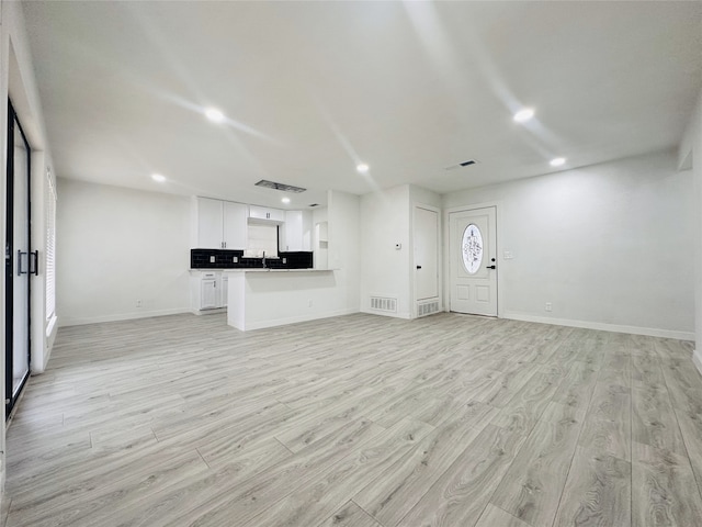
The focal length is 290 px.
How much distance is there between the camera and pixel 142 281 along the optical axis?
5.93m

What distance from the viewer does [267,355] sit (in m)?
3.36

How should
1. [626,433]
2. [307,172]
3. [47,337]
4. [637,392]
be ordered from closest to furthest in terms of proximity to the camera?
[626,433], [637,392], [47,337], [307,172]

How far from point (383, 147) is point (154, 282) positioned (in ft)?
17.8

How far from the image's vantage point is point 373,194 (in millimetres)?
6176

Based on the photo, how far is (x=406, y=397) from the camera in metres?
2.26

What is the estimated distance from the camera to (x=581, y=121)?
314cm

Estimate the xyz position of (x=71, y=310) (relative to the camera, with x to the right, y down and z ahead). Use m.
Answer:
(-4.96, 0.83, 5.17)

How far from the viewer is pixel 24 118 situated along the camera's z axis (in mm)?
2283

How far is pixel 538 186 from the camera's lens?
16.6 feet

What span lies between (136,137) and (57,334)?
333 cm

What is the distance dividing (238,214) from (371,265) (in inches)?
138

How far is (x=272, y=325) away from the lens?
4.93 meters

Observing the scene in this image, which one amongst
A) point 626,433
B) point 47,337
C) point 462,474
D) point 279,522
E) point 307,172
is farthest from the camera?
point 307,172

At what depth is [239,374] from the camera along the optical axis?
2760mm

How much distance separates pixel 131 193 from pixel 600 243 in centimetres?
840

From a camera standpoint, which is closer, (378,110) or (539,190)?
(378,110)

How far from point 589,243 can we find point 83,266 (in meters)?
8.65

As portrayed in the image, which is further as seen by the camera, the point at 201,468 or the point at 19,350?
the point at 19,350

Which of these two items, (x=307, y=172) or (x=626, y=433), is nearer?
(x=626, y=433)

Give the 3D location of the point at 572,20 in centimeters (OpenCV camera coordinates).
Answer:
(141, -155, 185)

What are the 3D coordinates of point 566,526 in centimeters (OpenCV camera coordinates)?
(85, 103, 114)

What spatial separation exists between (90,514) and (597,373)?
372 cm
